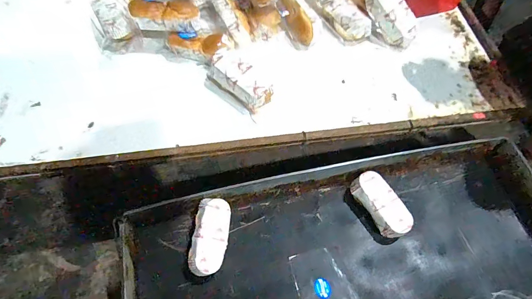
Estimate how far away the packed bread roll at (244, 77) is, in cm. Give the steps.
Opposite edges: (214, 55), (271, 100)
Physical span ≈ 14.2 cm
Span in the image = √((271 - 214)² + (100 - 55)²) = 73 px
Focal length ≈ 310 px
Distance = focal length · physical span / span in the image = 310 · 14.2 / 73 = 60.3 cm
